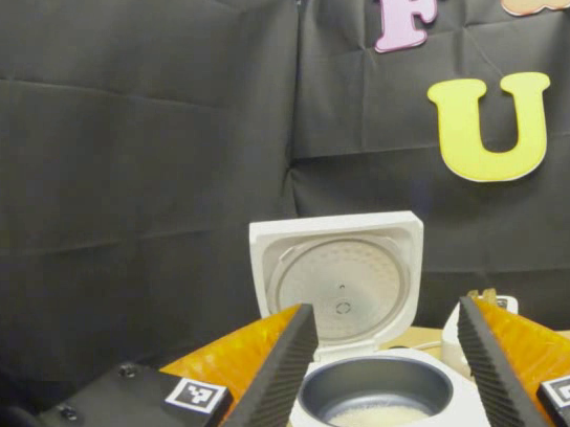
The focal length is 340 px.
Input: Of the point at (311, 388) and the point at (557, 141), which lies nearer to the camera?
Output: point at (311, 388)
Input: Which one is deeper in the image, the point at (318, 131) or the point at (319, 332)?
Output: point at (318, 131)
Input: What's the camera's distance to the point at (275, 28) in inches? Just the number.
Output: 47.1
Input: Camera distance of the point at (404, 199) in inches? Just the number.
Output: 37.4
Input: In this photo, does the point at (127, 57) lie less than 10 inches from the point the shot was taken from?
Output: No
